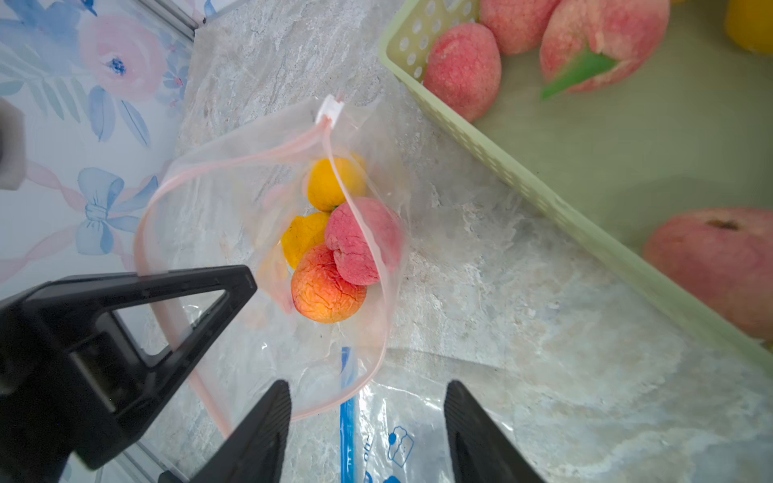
<question>up or down in the cam view to aim at the green basket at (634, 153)</question>
<answer>up</answer>
<question>What offset, measured in the gripper's frame, separates the fingertips from the peach at (463, 77)? Don't use digits.</question>
<answer>seven centimetres to the right, ten centimetres up, eighteen centimetres forward</answer>
<question>Please say whether the green basket lies to the right of the robot's hand. Return a boolean.</question>
<answer>true</answer>
<question>What is the forward (approach-axis) distance from the jaw tips to the green basket? Don't use digits.</question>
<answer>fourteen centimetres</answer>
